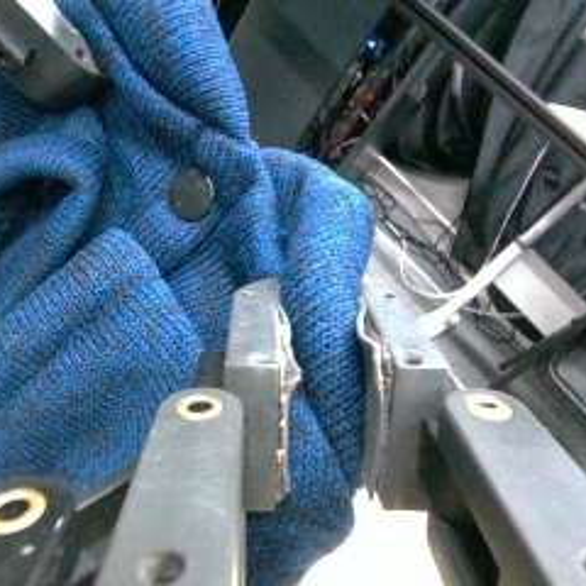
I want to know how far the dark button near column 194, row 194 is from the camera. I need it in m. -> I'd say 0.128 m.
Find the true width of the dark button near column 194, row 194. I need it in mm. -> About 11 mm, judging by the image.
